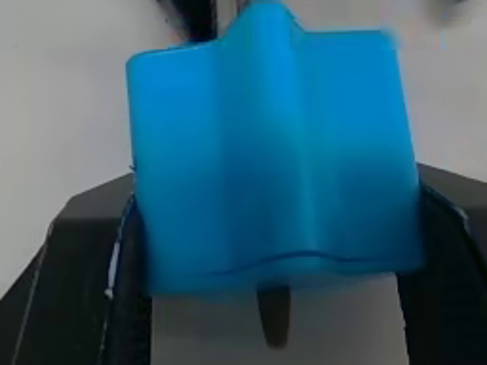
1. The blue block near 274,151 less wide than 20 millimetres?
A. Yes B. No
B.
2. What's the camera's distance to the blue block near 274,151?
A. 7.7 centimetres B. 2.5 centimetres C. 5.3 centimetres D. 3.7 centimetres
A.
